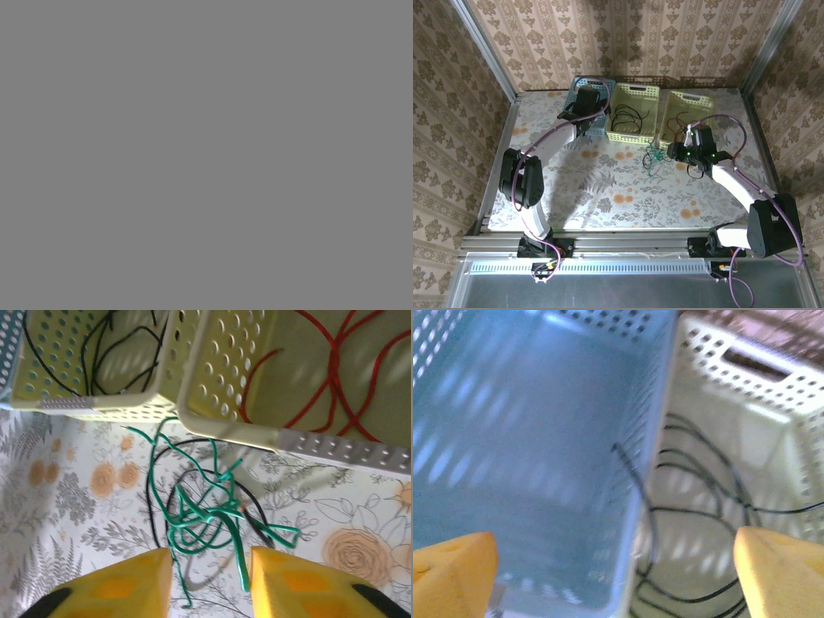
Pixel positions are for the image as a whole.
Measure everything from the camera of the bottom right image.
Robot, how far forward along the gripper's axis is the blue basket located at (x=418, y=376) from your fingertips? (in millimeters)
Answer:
184
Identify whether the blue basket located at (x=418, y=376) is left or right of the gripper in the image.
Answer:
left
